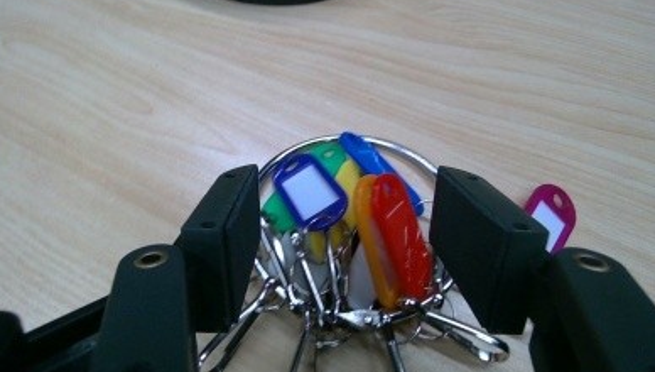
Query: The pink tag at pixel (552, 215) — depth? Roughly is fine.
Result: About 15 cm.
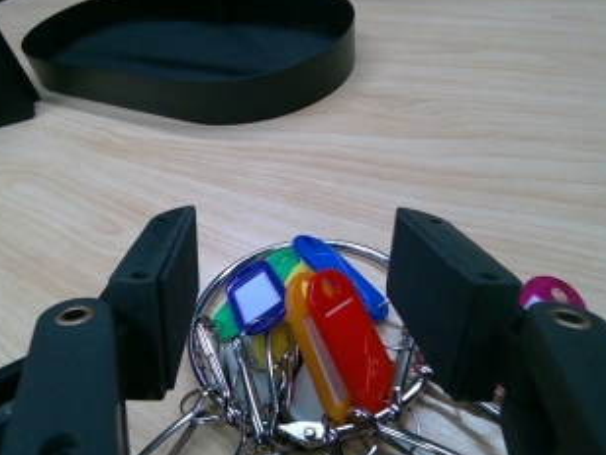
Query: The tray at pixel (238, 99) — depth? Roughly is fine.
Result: About 25 cm.
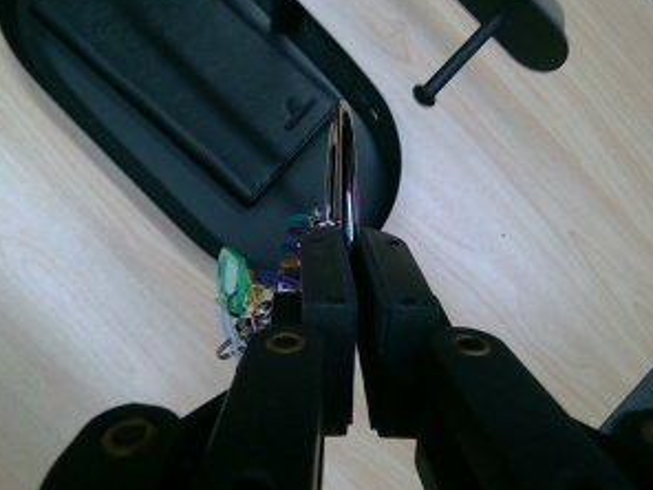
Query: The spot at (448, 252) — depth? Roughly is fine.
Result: About 35 cm.
